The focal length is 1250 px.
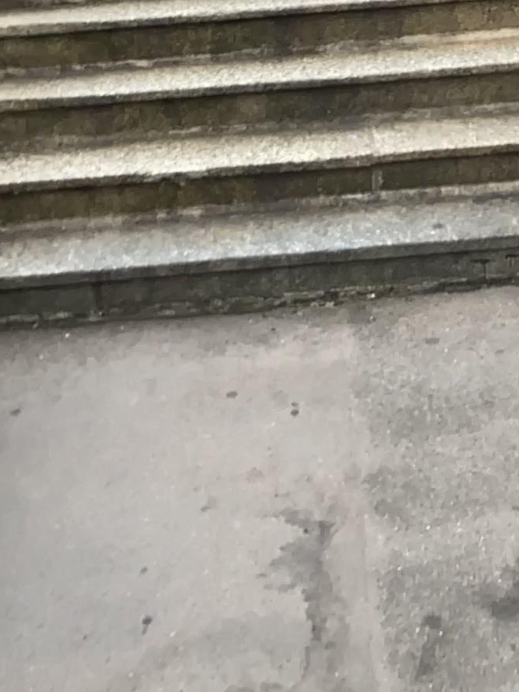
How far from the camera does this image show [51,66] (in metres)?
4.25

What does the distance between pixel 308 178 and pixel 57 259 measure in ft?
2.67

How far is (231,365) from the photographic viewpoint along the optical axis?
11.0ft

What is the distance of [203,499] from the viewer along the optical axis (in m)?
2.76

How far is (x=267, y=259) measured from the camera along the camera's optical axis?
12.4 feet

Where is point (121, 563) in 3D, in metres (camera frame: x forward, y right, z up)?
(2.57, -0.27, -0.43)

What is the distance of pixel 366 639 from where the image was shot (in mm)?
2273

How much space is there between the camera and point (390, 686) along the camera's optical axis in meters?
2.16

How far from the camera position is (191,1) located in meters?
4.44

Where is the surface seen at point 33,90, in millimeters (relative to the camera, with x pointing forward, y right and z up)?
(4146, -739, 841)

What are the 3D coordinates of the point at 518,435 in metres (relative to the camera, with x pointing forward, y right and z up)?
(2.85, 0.59, -0.20)

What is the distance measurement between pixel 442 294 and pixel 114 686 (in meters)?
1.72

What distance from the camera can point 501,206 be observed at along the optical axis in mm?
3702

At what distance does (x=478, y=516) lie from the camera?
8.47 ft
